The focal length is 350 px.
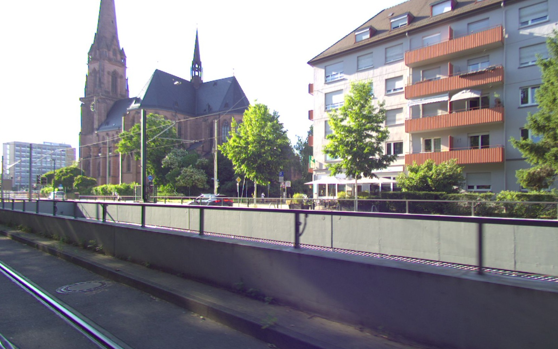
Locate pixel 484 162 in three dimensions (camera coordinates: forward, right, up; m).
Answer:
(26.00, 15.81, 0.86)

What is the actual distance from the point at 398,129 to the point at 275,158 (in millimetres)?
11422

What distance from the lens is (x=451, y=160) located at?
1051 inches

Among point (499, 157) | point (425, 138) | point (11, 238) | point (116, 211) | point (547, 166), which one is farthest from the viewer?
point (425, 138)

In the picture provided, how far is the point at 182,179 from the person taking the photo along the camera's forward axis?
200ft

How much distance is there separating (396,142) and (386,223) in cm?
2546

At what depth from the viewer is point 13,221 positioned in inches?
559

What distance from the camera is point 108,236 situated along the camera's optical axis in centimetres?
745

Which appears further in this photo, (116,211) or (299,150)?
(299,150)

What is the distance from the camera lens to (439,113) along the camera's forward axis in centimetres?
2866

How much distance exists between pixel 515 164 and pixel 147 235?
26.6 meters

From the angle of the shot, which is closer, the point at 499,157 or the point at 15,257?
the point at 15,257

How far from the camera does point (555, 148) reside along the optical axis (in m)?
18.5

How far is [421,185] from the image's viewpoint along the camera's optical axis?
24.2m

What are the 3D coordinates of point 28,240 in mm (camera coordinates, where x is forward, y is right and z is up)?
(10508, -7370, -1894)

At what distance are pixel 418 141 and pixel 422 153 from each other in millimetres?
1748

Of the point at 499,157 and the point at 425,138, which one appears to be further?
the point at 425,138

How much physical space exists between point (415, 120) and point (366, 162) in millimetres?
10437

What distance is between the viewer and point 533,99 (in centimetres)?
2420

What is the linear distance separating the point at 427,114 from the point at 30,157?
4771cm

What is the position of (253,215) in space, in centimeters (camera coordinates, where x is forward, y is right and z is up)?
(1612, -115, -184)

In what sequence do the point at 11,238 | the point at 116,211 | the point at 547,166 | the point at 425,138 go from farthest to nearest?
the point at 425,138, the point at 116,211, the point at 547,166, the point at 11,238

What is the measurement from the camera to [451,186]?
2360 cm
